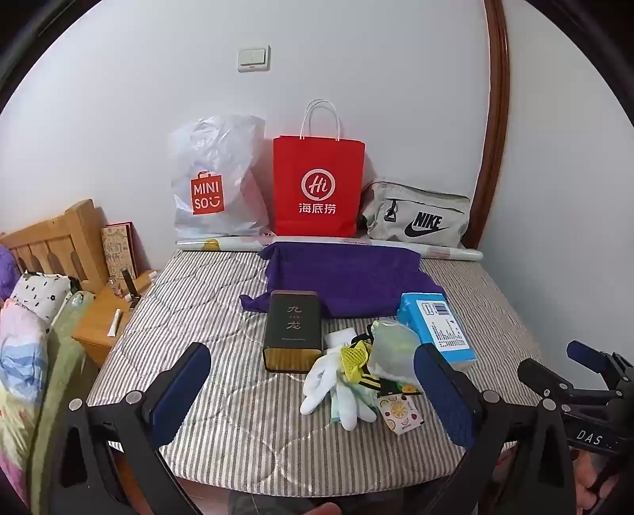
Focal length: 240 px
Query: Work out how far the spot at pixel (426, 459) is from the camera's viewpoint. (Unit: millimetres) Leave out the unit.
Result: 226
Query: From where the camera sits, does the spot at pixel (268, 457) lie nearer than the spot at pixel (317, 67)? (Y/N)
Result: Y.
Query: Which has more distance from the camera: the spot at pixel (295, 381) or the spot at pixel (273, 414)?
Result: spot at pixel (295, 381)
Query: how far away is the spot at pixel (265, 134) from the camera in this shot
(Unit: millimetres) Leave out the unit.
Result: 600
Query: Estimate the distance that separates the spot at pixel (426, 459) and the spot at pixel (273, 414). (Unit: millimetres) Leave out the unit.
Result: 219
Query: Tell me how far into the scene the spot at pixel (474, 309) sits, measured from the camera. (Unit: millimetres) Leave out the unit.
Result: 475
Query: What distance separates the spot at pixel (317, 67) from the spot at pixel (474, 309), in millimetres? Leave out the unit.
Result: 748
